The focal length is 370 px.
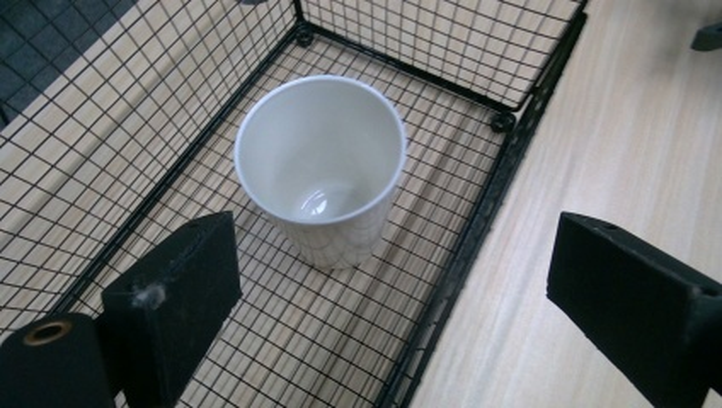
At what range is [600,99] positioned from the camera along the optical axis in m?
0.298

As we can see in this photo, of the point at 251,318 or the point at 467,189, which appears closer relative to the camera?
the point at 251,318

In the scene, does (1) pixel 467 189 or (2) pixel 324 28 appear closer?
(1) pixel 467 189

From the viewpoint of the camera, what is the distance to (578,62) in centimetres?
31.2

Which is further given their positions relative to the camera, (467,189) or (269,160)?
(467,189)

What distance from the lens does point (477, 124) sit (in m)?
0.285

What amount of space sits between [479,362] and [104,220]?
25.4 cm

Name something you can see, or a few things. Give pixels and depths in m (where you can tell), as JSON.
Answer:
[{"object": "basket", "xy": [128, 111]}, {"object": "cup", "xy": [319, 170], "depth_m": 0.245}]

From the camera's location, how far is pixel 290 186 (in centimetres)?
23.1

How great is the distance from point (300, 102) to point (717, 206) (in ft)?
0.990

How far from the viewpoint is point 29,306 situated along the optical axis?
0.755 ft

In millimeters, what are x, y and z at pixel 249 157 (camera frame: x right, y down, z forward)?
(-50, -21, 166)

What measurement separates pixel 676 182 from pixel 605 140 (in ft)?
0.187

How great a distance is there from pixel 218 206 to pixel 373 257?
0.373ft

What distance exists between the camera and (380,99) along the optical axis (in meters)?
0.163

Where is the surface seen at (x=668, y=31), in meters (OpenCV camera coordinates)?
(0.272, -0.153, 0.325)

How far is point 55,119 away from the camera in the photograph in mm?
287

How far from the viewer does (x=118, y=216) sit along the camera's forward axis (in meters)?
0.256
